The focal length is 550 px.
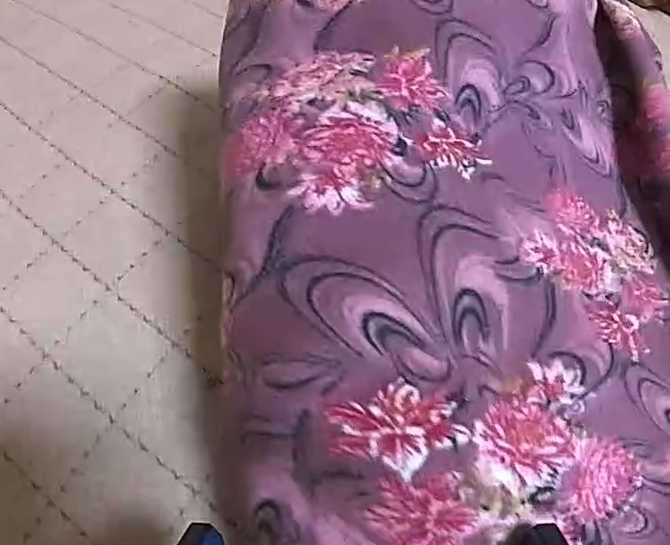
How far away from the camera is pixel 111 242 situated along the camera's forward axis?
0.188m

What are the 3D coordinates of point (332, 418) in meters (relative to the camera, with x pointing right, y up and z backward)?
(-0.001, -0.030, -0.109)

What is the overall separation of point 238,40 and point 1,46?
0.668ft

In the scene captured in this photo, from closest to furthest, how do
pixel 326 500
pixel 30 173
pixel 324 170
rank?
pixel 326 500 < pixel 324 170 < pixel 30 173

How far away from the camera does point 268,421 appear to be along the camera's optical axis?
0.112 meters

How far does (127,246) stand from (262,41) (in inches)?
3.36

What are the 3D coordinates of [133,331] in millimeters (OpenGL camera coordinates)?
(-66, -17, -170)

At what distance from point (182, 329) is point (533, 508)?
0.120m

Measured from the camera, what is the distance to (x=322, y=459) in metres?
0.106

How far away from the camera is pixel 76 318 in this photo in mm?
169

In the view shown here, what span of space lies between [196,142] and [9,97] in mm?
112

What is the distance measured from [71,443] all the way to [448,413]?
110 mm

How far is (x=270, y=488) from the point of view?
0.105 m

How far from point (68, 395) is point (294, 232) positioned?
8.9 cm

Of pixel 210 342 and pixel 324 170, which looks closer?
pixel 324 170

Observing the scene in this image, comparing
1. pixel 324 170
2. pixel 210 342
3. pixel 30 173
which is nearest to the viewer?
pixel 324 170

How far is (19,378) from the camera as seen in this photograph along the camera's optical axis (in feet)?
0.506

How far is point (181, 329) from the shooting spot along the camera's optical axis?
0.174 metres

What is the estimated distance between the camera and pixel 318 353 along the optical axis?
0.380ft

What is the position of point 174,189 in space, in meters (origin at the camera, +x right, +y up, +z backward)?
(-0.062, 0.034, -0.208)

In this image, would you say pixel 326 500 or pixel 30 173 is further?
pixel 30 173

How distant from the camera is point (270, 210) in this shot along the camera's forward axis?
13.3 cm
